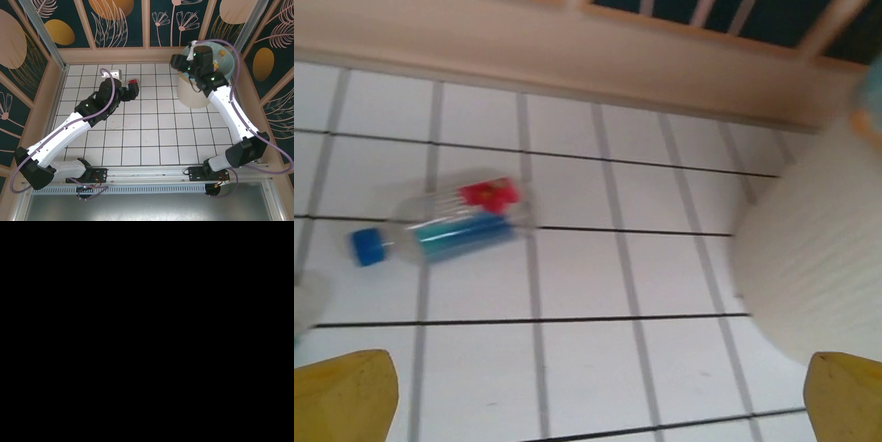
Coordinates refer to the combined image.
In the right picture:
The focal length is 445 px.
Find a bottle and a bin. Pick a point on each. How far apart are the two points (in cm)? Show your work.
Bottle: pixel (445, 228), depth ~ 41.8 cm
Bin: pixel (848, 265), depth ~ 35.3 cm
Offset in the image plane ~ 34.6 cm
Depth offset = 41.8 - 35.3 = 6.5 cm
Total distance = sqrt(offset in the image plane**2 + depth offset**2) = sqrt(34.6**2 + 6.5**2) = 35.2 cm
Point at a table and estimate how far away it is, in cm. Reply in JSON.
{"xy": [629, 366], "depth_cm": 40.9}
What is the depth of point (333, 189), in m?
0.415
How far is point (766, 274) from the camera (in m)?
0.441
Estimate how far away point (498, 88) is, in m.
0.555
